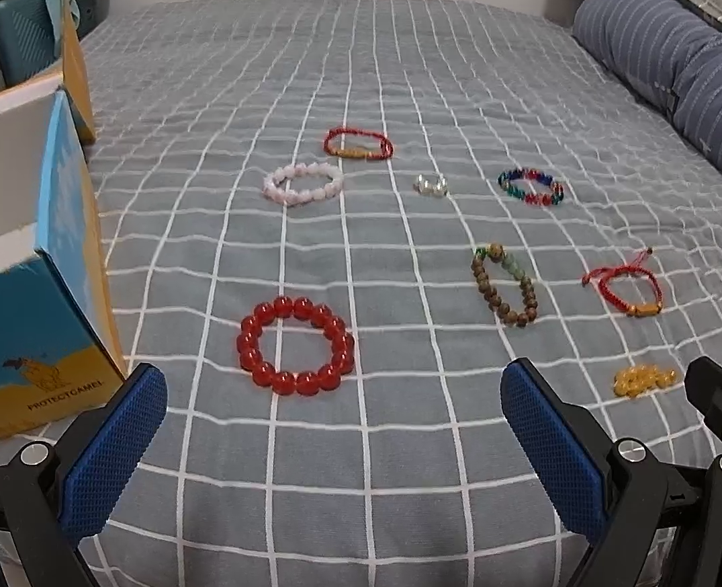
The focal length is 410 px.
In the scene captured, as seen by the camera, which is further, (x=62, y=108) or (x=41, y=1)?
(x=41, y=1)

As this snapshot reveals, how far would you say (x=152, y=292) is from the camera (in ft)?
0.879

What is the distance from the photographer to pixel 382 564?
6.57 inches

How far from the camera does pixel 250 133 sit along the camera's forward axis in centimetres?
44.9

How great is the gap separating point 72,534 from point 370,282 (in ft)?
0.833

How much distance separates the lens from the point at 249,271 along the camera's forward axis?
29.2cm

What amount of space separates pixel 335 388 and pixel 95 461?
175 mm

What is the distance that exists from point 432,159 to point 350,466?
333 millimetres

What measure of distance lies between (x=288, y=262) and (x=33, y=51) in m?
1.087

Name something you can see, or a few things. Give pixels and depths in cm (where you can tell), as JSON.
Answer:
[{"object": "big red bead bracelet", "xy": [297, 346]}, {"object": "red-and-gold", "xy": [358, 144], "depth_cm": 44.1}]

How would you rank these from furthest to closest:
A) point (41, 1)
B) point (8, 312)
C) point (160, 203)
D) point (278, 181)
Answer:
point (41, 1) > point (278, 181) > point (160, 203) > point (8, 312)

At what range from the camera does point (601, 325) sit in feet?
0.897

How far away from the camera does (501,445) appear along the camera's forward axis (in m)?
0.209

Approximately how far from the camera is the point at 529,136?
0.505 metres

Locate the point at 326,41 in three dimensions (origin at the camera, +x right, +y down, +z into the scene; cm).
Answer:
(-7.2, -56.5, 80.5)

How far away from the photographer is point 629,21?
2.181ft

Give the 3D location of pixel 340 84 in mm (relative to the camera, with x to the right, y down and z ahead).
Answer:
(-29, -339, 611)

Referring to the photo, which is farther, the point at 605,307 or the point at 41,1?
the point at 41,1
